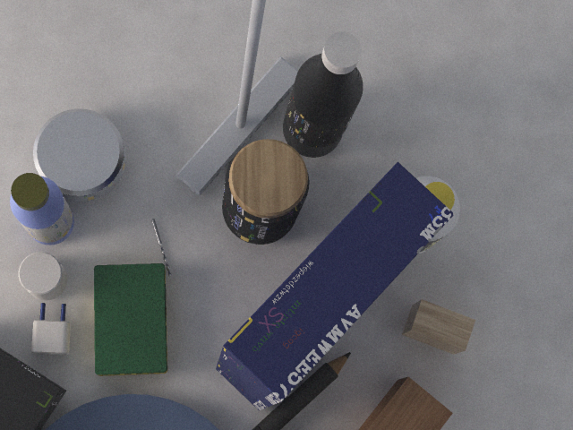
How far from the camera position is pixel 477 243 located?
1105mm

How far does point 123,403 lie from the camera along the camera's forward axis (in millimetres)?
1030

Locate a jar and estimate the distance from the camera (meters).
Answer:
[264, 191], 0.957 meters

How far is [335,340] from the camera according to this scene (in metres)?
0.791

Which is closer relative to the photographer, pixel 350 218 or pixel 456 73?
pixel 350 218

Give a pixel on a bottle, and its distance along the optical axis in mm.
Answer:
[324, 97], 948 mm

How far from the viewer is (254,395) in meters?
0.939

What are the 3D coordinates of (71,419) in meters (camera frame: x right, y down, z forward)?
(-0.196, 0.187, 1.023)

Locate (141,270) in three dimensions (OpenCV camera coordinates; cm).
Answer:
(-13.5, 5.2, 104.7)

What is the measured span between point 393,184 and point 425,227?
0.039 meters

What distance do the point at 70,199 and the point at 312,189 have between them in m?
0.235

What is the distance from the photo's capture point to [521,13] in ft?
3.792

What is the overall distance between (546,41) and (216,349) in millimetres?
461

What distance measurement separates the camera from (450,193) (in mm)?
978

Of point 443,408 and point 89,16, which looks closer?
point 443,408

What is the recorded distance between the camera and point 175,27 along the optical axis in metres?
1.123

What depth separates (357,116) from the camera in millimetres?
1120

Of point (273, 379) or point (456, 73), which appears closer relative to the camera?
point (273, 379)

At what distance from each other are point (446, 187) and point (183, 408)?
0.313m
